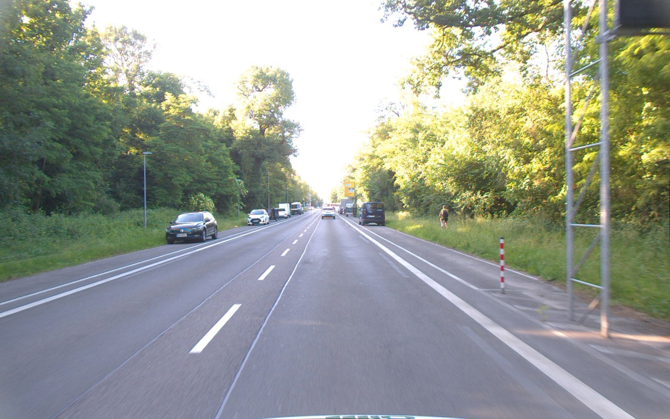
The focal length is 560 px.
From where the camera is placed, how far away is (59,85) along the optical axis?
31488mm

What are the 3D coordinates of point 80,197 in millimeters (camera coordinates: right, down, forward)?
(-15712, -524, 34088)

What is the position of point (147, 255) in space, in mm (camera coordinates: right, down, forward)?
(-7156, 1746, 20872)

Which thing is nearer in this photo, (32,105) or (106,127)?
(32,105)

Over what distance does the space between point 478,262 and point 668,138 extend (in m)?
6.04

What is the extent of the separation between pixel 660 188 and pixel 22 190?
28.0 metres

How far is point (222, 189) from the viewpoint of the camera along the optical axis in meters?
63.9

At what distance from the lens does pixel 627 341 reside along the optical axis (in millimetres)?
6772

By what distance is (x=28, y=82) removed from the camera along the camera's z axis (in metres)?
28.2

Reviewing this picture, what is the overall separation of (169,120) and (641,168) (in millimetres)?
41350

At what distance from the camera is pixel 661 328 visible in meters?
7.45

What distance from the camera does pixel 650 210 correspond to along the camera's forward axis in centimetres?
2317

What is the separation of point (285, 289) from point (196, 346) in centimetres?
440

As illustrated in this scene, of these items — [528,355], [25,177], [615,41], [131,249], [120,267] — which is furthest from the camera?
[25,177]

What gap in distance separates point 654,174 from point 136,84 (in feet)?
176

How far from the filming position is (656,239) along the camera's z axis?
53.2ft

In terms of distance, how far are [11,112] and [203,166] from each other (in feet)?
81.5

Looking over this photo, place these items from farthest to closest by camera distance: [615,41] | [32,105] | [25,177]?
1. [32,105]
2. [25,177]
3. [615,41]

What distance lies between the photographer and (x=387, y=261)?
52.7 ft

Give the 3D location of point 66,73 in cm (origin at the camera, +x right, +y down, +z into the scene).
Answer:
(-1579, -728, 3252)

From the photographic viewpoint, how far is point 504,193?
3530 centimetres

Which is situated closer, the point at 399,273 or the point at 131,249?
the point at 399,273
